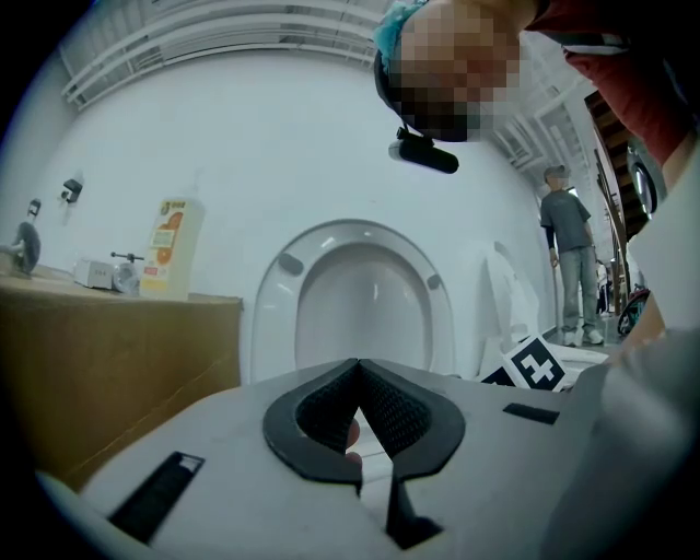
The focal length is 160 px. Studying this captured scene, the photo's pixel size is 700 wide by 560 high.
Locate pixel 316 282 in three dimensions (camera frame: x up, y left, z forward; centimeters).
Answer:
(-0.6, 5.9, 25.4)

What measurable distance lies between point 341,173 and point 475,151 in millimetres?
1393

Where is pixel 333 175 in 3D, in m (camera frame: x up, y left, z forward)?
(0.382, 0.078, 0.549)

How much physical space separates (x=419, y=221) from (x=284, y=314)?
0.626 m

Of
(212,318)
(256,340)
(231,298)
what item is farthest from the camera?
(231,298)

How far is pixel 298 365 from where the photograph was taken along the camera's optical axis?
0.215 m

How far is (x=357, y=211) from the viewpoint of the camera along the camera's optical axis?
555 millimetres

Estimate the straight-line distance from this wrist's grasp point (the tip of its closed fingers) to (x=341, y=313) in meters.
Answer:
0.151

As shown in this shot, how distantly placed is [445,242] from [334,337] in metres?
0.659

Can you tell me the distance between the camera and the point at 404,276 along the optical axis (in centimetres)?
30.8

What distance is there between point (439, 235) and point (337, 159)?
53.1cm

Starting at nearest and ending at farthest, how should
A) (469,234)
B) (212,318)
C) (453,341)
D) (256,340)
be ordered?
(256,340), (212,318), (453,341), (469,234)

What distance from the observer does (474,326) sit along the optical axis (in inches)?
25.84

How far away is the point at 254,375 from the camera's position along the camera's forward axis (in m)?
0.186

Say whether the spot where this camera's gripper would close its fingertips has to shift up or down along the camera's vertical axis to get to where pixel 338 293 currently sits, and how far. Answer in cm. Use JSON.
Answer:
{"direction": "up", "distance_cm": 2.9}

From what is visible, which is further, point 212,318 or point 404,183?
point 404,183

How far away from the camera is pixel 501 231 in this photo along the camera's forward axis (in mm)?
884

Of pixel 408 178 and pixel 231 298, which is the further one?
pixel 408 178

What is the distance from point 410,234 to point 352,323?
1.584 feet

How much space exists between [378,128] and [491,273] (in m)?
0.911

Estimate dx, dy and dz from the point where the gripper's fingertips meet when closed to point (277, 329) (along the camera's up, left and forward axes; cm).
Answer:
(-1.9, 11.6, 10.4)

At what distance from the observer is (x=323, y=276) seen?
0.856ft

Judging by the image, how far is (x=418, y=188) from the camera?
67.2cm

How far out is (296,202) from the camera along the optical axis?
1.616 ft

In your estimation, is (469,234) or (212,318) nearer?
(212,318)

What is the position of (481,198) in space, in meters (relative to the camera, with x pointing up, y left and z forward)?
(0.531, -0.841, 0.865)

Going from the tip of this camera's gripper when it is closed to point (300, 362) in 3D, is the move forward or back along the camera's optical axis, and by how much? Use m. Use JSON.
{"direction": "forward", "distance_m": 0.107}
